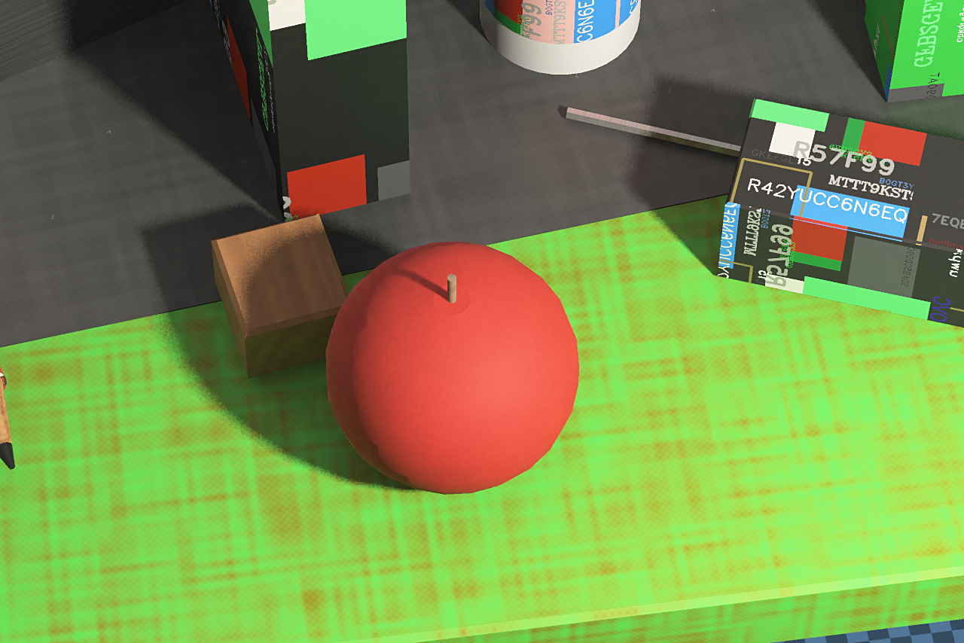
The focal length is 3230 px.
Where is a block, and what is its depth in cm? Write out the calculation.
Position in the image: (279, 293)
Edge pixels: (265, 227), (301, 364)
Size in the image = sqrt((301 - 265)**2 + (364 - 227)**2) = 142 px
Real size ~ 4.2 cm
Distance = focal length * real size / size in the image = 3230 * 4.2 / 142 = 95.5 cm
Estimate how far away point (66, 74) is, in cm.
102.4
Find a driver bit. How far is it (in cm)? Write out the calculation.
Position in the image: (653, 132)
Edge pixels: (566, 112), (739, 152)
Size in the image = sqrt((739 - 566)**2 + (152 - 112)**2) = 178 px
Real size ~ 5.5 cm
Distance = focal length * real size / size in the image = 3230 * 5.5 / 178 = 99.8 cm
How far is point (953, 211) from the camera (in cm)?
94.8
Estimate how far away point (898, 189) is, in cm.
95.2
